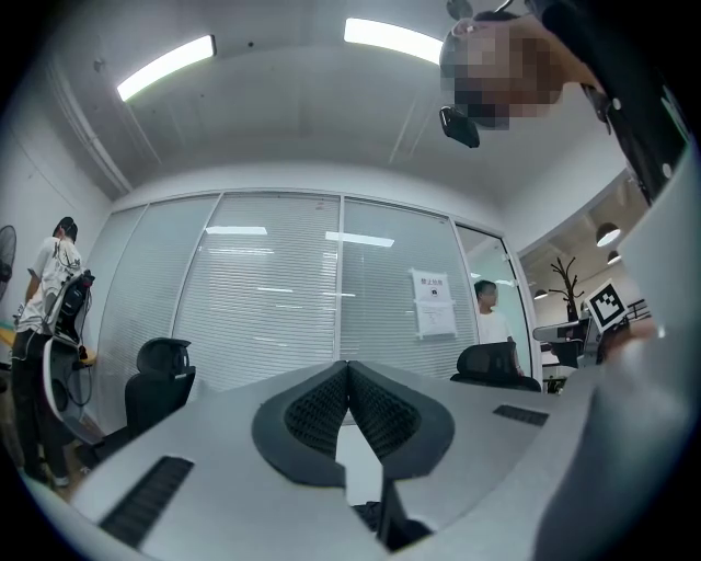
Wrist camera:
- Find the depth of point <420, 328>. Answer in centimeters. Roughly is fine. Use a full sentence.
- Seen from the camera, point <420, 328> lies at a depth of 102 centimeters.
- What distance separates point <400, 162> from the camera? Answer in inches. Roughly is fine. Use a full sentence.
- The depth of point <400, 162> is 67 inches.
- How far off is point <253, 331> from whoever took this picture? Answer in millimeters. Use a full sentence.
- Relative to the camera, point <253, 331> sits at a depth of 868 millimeters.
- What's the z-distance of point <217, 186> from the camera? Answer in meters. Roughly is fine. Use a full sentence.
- Measured from the camera, point <217, 186> is 1.21 meters away.
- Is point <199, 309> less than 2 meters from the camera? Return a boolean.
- True
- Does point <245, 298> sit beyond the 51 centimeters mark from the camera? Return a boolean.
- True
